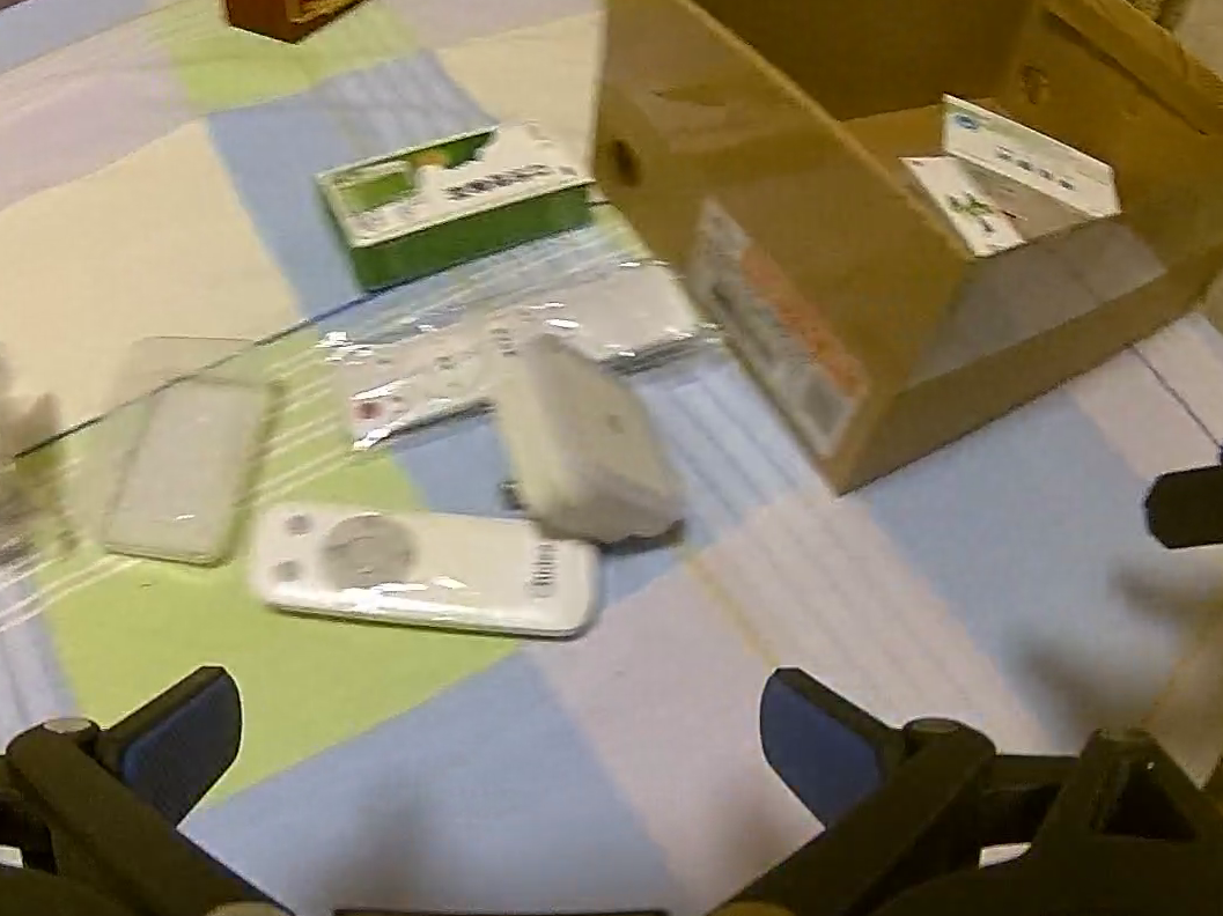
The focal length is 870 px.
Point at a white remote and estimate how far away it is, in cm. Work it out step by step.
Location: (425, 564)
Opposite edges: (248, 552), (598, 586)
Size in pixels = √((598 - 248)² + (586 - 552)²) = 352 px
Actual size ≈ 11.8 cm
Depth = focal length × actual size / size in pixels = 870 × 11.8 / 352 = 29.2 cm
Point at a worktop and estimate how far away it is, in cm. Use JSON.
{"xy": [83, 218], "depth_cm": 39.3}
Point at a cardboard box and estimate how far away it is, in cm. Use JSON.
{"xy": [801, 287], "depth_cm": 29.2}
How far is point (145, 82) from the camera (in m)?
0.461
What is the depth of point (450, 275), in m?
0.376
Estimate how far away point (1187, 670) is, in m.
0.273
